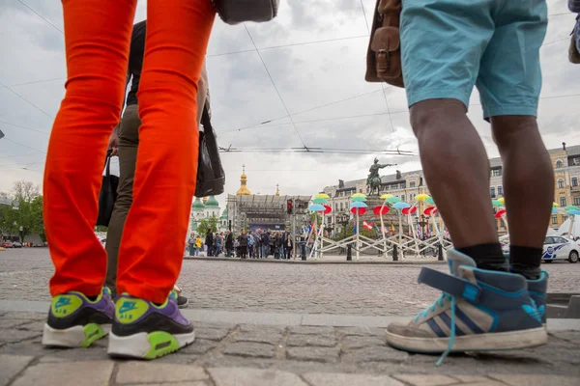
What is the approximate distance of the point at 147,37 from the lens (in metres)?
1.29

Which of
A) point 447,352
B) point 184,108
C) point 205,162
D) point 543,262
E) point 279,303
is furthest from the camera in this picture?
point 543,262

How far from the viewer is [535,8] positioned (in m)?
1.40

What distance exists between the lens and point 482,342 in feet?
3.64

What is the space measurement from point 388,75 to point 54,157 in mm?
1162

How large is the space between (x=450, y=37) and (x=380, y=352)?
3.07ft

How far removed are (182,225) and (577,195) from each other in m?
70.9

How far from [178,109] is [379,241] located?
1608 cm

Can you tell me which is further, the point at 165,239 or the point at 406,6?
the point at 406,6

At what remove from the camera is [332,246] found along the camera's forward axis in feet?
56.6

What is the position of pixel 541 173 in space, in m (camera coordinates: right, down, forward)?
(0.82, -0.06, 1.39)

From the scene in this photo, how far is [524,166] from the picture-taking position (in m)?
1.40

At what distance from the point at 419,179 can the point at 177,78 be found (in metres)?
80.4

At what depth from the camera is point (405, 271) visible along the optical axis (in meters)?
8.60

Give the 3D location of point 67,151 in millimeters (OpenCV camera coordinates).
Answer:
(-658, -121, 1257)

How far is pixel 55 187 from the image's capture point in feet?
4.02

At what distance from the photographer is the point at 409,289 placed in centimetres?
428

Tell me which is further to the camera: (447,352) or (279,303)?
(279,303)

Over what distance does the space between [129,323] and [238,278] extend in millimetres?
4881

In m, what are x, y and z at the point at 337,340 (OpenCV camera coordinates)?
(0.15, 0.46, 1.33)

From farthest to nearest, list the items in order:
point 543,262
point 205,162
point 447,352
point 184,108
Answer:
1. point 543,262
2. point 205,162
3. point 184,108
4. point 447,352

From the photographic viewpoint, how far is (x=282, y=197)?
70.1m

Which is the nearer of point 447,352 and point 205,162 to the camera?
point 447,352
